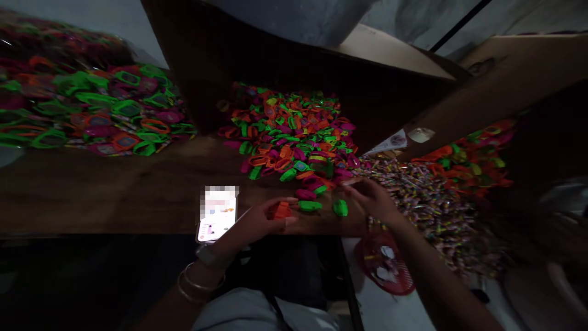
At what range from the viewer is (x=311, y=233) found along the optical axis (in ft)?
1.17

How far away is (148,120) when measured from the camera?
342 millimetres

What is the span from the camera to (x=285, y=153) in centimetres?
42.6

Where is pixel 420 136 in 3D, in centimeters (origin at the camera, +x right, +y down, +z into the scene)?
(46.9, -13.9, 51.6)

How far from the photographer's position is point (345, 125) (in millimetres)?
579

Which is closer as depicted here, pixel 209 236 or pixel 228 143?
pixel 209 236

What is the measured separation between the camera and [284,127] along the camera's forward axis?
0.57 meters

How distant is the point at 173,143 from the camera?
1.417ft

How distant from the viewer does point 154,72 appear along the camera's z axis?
0.43 metres

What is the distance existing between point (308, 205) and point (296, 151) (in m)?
0.22

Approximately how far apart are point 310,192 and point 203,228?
261 mm

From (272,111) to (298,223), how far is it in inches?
19.43

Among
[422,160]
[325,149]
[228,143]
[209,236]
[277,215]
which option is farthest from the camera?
[422,160]

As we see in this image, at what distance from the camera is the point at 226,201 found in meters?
0.33

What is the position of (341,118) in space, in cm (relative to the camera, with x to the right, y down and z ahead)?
(22.4, -26.9, 61.9)

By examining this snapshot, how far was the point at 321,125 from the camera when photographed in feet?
1.81

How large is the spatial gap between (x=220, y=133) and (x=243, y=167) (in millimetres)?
190

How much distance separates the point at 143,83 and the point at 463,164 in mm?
1122

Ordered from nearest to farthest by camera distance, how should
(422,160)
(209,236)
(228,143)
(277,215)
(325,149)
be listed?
(277,215)
(209,236)
(228,143)
(325,149)
(422,160)

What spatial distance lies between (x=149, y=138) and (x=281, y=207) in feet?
1.30

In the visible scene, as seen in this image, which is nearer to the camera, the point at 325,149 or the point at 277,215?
the point at 277,215

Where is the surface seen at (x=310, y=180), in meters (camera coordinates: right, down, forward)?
(0.068, 0.063, 0.472)
